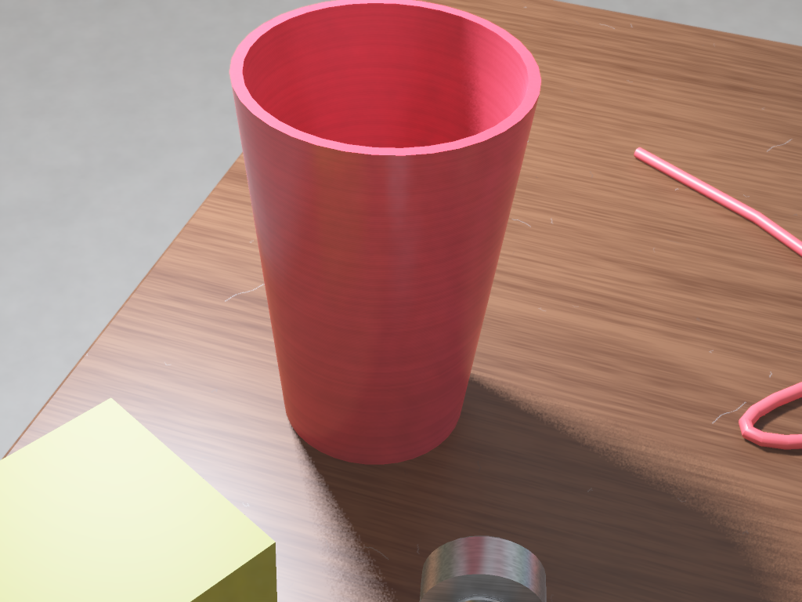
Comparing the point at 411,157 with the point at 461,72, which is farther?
the point at 461,72

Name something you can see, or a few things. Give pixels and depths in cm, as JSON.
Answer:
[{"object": "cup", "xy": [380, 218], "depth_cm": 29.8}]

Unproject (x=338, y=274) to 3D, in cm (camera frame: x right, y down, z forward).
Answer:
(-1.5, -0.6, 31.3)

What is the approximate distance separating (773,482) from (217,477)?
0.514ft

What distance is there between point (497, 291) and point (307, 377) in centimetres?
10.0

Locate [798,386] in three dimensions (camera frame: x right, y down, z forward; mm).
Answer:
(120, 26, 391)

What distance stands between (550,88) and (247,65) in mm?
235

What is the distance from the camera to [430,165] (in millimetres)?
288

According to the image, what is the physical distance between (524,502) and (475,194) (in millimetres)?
98

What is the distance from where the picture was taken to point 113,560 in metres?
0.263

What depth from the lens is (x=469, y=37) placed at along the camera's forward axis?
337 millimetres

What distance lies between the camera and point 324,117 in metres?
0.354

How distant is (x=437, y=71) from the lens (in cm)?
34.8

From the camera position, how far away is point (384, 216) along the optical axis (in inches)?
11.72

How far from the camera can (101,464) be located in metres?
0.283

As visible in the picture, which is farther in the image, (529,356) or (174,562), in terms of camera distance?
(529,356)

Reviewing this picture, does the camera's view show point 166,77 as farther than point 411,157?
Yes

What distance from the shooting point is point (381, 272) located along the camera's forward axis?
0.311 metres
